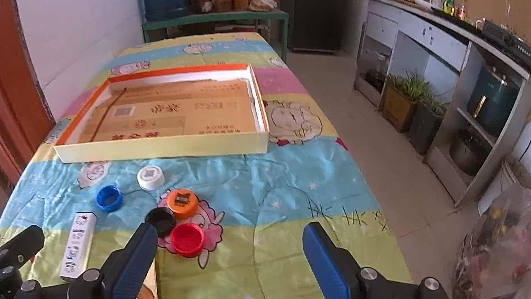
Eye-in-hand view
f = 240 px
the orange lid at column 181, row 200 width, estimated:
0.029 m.
